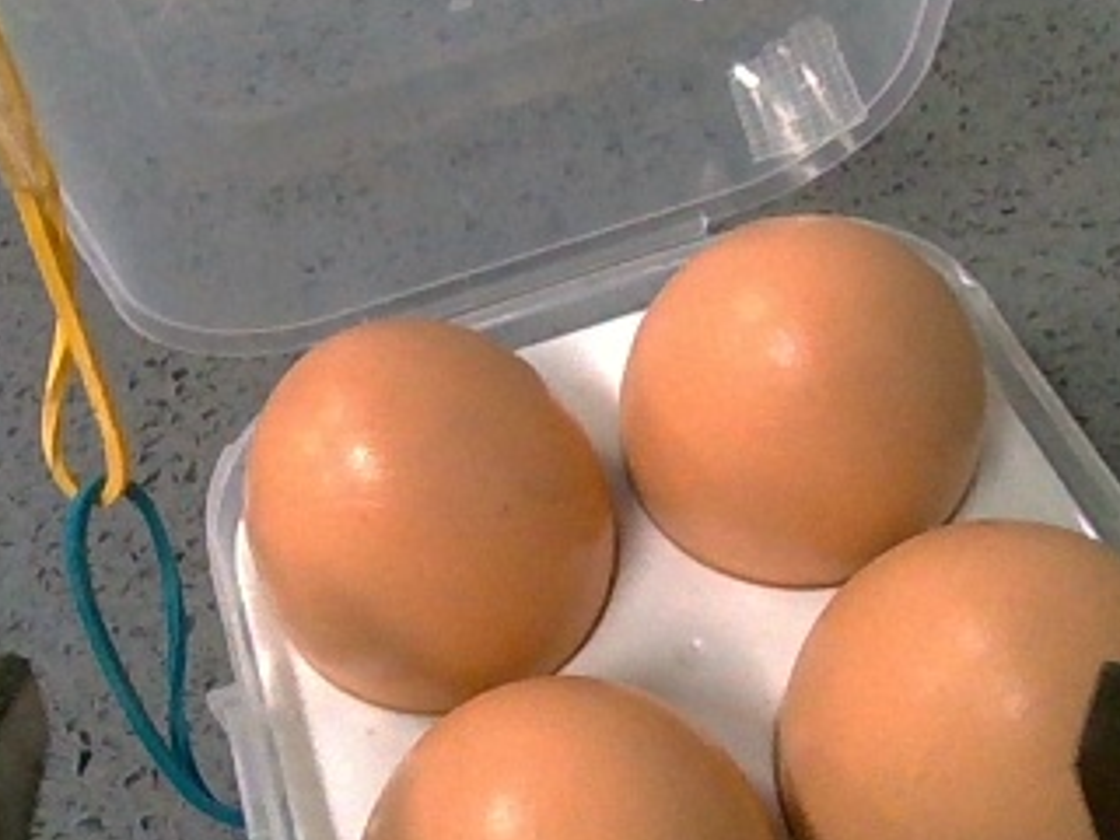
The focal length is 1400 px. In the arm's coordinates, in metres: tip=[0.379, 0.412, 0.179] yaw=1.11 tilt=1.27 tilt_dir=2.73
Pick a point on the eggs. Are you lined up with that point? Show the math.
Eggs: at (554, 705)
Where the gripper would land if it went straight down: (558, 826)
Gap right in the picture ≈ 0.000 m
Gap up in the picture ≈ 0.012 m
Picture right, in the arm's axes = (cos(yaw), sin(yaw)) = (cos(1.11), sin(1.11)) = (0.445, 0.896)
Picture up, in the arm's axes = (-sin(yaw), cos(yaw)) = (-0.896, 0.445)
Move = gap right × picture right + gap up × picture up = 0.000 × (0.445, 0.896) + 0.012 × (-0.896, 0.445) = (-0.011, 0.005) m
Goal = tip + move = (0.379, 0.412) + (-0.011, 0.005) = (0.368, 0.417) m
Distance to move = √((-0.011)² + 0.005²) = 0.012 m
Lined up (within 0.02 m)? 0.012 < 0.02, so yes
